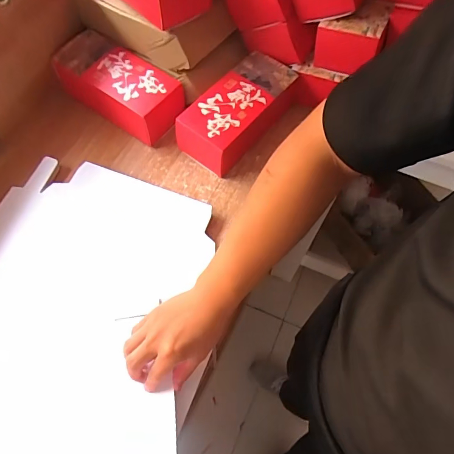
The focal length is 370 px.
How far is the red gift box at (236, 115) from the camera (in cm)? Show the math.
Opposite edges: (281, 63), (191, 158)
Physical size ≈ 20.7 cm
Size in pixels = √((281 - 191)² + (158 - 63)²) = 131 px
Depth = focal length · physical size / size in pixels = 370 · 20.7 / 131 = 58.5 cm
